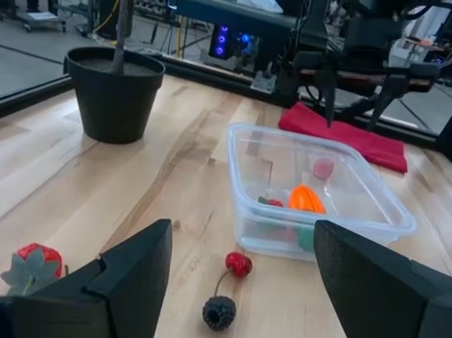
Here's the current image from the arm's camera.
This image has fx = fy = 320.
If both were the same real size, which would look smaller in the photo: the dark berry at (220, 309) or the potted plant at (117, 76)? The potted plant
A tight bounding box around the potted plant at (117, 76) must grow to also include the dark berry at (220, 309). Which side edge has to be pushed outward, the right or left one? Right
If the potted plant at (117, 76) and the dark berry at (220, 309) swapped places, would the potted plant at (117, 76) end up closer to the camera than it is now? Yes
A vertical line sweeps across the photo from left to right. Which does it reach last, the potted plant at (117, 76) or the dark berry at (220, 309)? The dark berry
Reading the photo row by row from the bottom, which of the potted plant at (117, 76) or the dark berry at (220, 309) would you reach first? The dark berry
